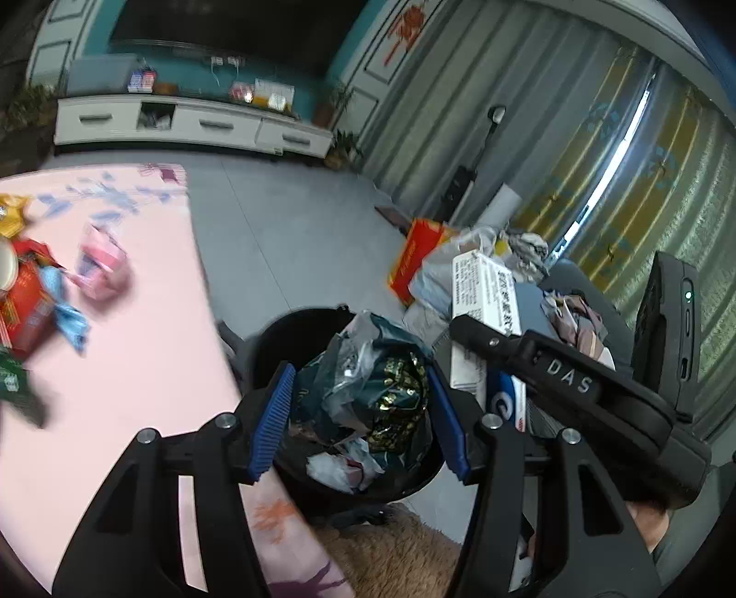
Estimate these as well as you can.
what is distance between the black bin at 276,336 and the crumpled wrapper at 368,387
Answer in centimetres.

20.1

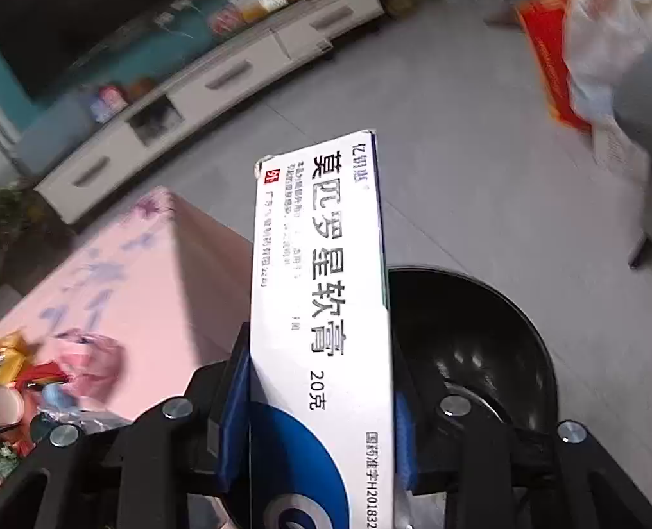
what is distance between the ointment box at 322,330 and the pink table at 145,292
Answer in centimetres.

38.2

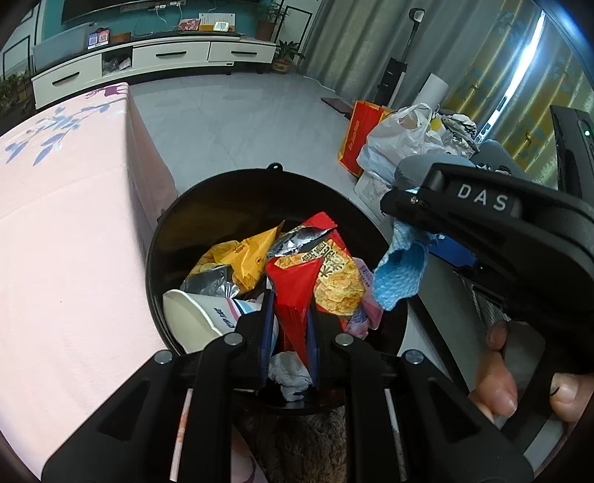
what is distance between the yellow wrapper at 245,256 and the red snack bag at 297,286
Answer in centimetres.

10.4

